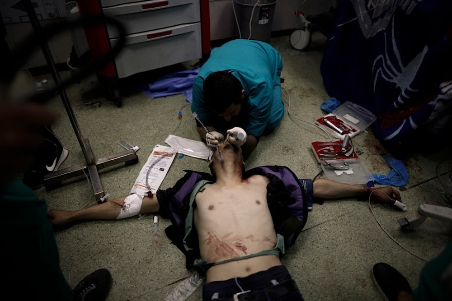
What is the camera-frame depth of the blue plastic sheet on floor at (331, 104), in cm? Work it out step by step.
Opposite edges: (322, 111), (336, 99)
True size parallel to the image plane ≈ 14.7 cm
Apparent size = √((336 - 322)² + (111 - 99)²) = 18 px
Focal length ≈ 290 px
Distance from the camera = focal length × true size / apparent size = 290 × 14.7 / 18 = 236.8 cm
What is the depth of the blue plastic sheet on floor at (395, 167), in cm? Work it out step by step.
Opposite edges: (372, 174), (408, 174)
True size parallel to the image plane ≈ 22.0 cm
Apparent size = 408 - 372 = 36 px
Distance from the camera = focal length × true size / apparent size = 290 × 22.0 / 36 = 177.2 cm
